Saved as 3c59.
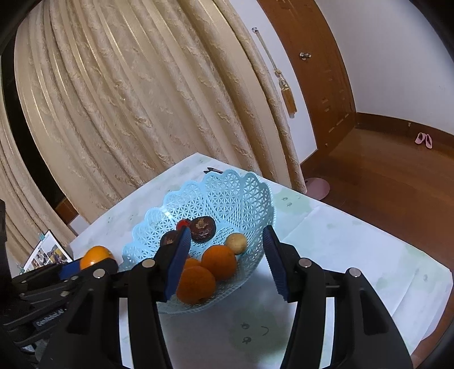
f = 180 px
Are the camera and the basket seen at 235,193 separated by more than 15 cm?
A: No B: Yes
B
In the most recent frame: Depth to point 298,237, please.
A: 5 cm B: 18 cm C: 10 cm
B
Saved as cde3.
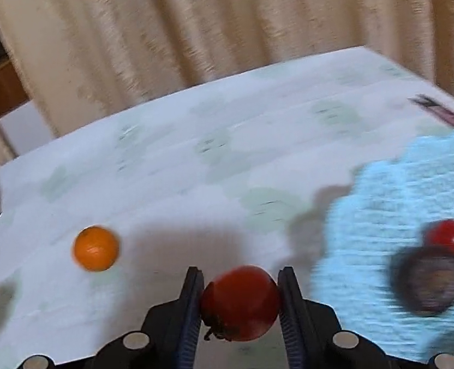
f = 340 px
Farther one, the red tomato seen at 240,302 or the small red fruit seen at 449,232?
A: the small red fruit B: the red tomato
A
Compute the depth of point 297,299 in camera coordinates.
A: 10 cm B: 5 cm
A
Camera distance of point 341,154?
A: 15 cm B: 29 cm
B
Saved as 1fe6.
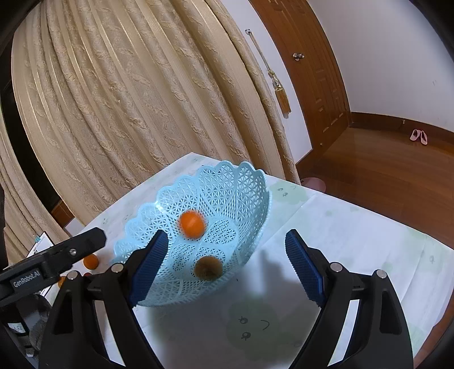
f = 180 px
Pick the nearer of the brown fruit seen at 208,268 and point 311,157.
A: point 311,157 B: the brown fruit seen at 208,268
B
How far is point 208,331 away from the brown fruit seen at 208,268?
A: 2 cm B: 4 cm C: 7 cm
C
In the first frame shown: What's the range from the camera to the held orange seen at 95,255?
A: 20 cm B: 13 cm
B
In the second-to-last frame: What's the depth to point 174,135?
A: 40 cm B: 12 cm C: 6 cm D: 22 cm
A
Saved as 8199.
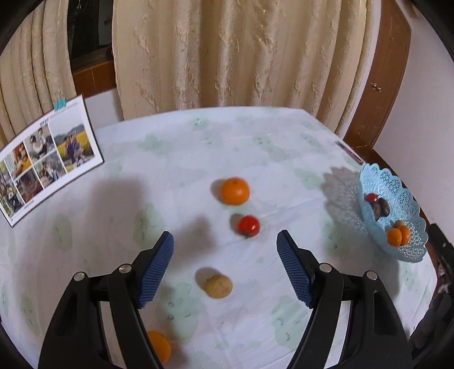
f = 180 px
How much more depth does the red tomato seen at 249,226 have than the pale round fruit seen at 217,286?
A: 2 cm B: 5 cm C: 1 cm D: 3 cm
B
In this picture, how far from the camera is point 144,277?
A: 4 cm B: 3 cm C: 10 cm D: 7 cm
D
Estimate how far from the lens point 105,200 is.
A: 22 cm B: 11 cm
A
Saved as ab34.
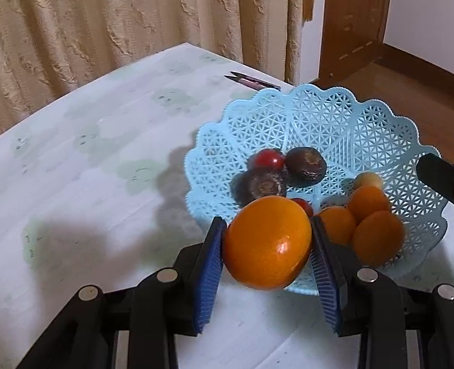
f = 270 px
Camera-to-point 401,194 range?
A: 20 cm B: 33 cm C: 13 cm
A
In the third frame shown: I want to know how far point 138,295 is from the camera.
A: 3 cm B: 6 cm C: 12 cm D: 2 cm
B
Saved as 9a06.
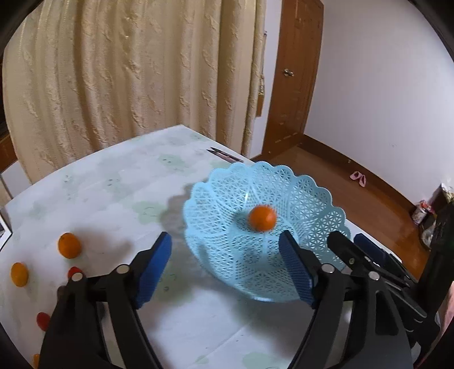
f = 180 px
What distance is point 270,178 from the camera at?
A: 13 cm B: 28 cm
B
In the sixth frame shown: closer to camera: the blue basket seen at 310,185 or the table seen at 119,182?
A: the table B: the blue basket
B
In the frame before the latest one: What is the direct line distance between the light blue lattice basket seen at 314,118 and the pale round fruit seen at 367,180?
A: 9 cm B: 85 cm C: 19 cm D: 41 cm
A
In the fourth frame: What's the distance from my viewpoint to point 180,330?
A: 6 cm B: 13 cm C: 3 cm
B
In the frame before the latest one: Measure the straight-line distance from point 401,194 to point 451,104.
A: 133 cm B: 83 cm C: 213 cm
C
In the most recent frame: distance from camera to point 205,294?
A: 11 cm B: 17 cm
B
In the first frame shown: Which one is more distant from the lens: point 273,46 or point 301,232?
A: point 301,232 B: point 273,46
B
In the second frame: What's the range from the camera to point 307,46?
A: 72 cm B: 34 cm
A
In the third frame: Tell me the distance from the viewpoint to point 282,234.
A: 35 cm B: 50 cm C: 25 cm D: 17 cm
D
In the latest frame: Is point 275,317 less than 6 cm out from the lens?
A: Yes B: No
B
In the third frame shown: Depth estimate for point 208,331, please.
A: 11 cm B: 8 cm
A
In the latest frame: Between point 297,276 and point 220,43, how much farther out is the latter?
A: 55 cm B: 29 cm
A
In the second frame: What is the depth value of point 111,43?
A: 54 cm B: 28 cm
A
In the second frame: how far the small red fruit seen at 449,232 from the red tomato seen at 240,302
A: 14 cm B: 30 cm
A
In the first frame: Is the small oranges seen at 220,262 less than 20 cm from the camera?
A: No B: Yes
B
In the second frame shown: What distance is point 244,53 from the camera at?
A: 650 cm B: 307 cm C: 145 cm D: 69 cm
D
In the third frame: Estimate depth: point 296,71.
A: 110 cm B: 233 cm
A
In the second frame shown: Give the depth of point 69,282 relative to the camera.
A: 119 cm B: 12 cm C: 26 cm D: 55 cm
C
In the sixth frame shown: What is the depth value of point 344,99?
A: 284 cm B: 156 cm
B
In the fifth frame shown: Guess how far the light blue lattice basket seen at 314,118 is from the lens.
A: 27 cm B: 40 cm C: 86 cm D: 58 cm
A
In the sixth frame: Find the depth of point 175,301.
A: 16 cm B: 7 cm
A
